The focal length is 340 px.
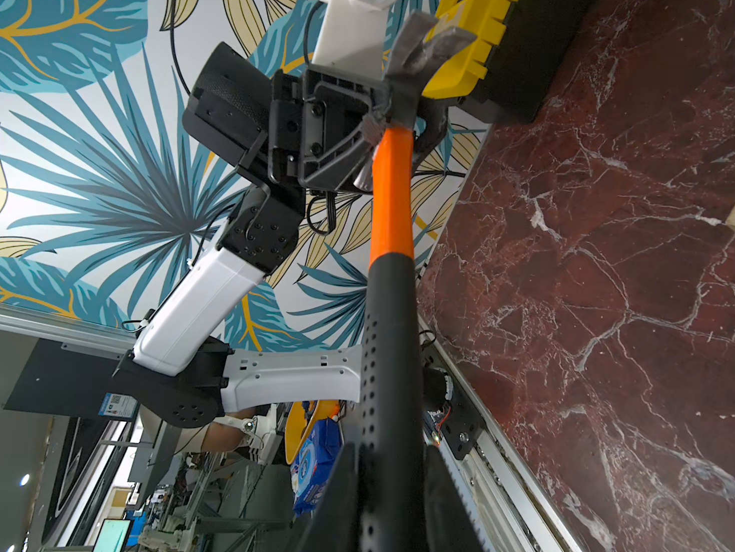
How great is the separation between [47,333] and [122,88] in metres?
0.440

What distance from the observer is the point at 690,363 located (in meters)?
0.279

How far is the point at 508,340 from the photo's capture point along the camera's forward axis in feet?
1.540

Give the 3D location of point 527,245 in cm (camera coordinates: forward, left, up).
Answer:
(48.0, -23.6, 4.2)

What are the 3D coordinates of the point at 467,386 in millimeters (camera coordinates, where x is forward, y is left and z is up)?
(516, -156, -159)

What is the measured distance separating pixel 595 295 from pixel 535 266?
98mm

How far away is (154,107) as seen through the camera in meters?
0.583

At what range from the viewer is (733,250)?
0.269m

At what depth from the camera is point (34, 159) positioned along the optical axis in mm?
576

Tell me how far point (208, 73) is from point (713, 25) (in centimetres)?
49.4

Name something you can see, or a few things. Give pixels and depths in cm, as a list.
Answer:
- orange shaft (392, 191): 13.1 cm

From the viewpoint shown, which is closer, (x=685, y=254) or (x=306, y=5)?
(x=685, y=254)

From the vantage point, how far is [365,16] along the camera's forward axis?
20.5 cm

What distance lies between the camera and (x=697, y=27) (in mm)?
339

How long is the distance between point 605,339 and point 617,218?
0.428ft

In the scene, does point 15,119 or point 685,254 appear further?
point 15,119

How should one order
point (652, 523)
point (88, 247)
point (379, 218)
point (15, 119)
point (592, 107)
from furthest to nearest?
point (88, 247)
point (15, 119)
point (592, 107)
point (652, 523)
point (379, 218)

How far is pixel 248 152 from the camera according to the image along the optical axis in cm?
28.0
